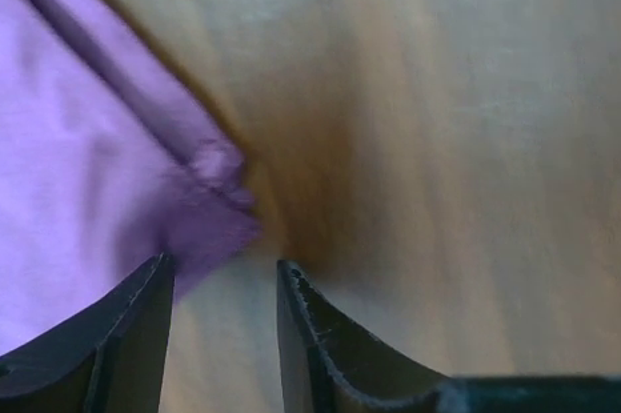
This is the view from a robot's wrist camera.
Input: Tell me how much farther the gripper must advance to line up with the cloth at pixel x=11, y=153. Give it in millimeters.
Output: In the gripper's forward direction, the gap from the tips to the cloth at pixel x=11, y=153 measures 29 millimeters.
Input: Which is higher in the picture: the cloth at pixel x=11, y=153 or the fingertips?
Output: The cloth at pixel x=11, y=153 is higher in the picture.
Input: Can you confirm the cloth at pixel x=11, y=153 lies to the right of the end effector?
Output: No
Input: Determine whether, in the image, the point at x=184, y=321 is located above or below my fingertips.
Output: The point at x=184, y=321 appears below the fingertips in the image.
